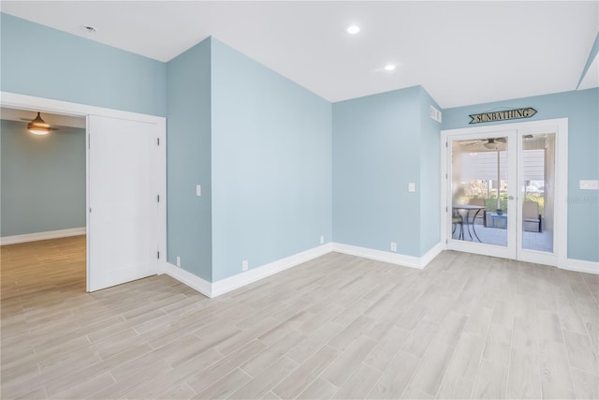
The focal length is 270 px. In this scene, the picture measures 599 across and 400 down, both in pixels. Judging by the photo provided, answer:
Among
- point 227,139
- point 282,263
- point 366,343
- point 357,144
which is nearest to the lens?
point 366,343

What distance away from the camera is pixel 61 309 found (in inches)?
112

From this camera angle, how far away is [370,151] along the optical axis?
188 inches

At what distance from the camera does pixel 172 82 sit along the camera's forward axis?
3.66 meters

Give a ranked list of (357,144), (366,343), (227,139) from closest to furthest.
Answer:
(366,343), (227,139), (357,144)

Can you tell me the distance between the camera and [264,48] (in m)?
3.20

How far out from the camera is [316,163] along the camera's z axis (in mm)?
4914

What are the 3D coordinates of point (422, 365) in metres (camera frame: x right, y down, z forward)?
(0.93, 1.25, 2.02)

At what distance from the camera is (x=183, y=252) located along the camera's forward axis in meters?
3.57

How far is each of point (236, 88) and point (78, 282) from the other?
3.30m

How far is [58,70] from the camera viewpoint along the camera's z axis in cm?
292

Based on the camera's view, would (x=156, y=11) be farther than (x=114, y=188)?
No

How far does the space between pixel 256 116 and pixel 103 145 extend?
1.92 meters

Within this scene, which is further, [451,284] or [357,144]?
[357,144]

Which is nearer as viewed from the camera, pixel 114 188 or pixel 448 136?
pixel 114 188

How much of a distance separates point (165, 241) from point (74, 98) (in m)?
2.02

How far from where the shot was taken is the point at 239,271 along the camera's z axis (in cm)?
344

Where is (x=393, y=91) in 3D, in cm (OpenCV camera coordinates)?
(155, -179, 442)

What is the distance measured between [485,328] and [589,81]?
389 centimetres

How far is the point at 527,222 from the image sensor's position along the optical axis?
477 centimetres

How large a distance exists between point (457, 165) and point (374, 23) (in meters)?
3.75

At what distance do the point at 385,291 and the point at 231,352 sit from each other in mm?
2025

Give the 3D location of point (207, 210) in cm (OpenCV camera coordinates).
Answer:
(-108, 12, 316)
